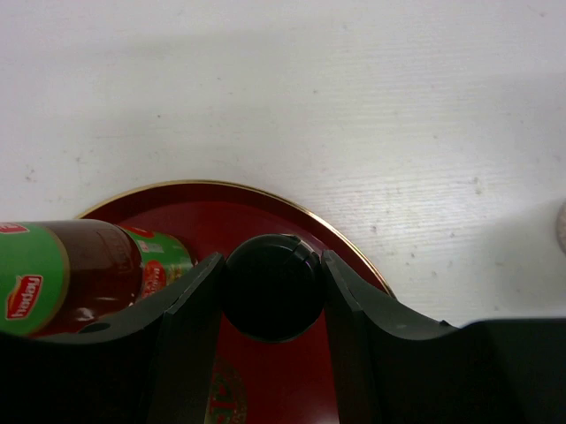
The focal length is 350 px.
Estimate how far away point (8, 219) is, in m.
0.273
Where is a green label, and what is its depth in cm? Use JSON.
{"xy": [34, 273], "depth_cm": 11.2}
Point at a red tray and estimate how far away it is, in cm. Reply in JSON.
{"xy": [263, 383], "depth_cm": 23.4}
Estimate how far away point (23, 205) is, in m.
0.274
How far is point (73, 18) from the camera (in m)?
0.292
